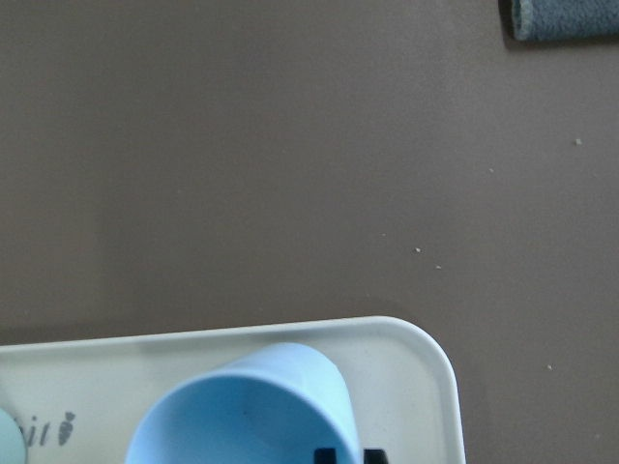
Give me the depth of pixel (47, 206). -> roughly 24.1cm
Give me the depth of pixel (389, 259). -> roughly 22.4cm
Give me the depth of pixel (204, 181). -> roughly 23.6cm
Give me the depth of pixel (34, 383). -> roughly 23.1cm
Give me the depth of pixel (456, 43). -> roughly 23.2cm
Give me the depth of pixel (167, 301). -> roughly 23.1cm
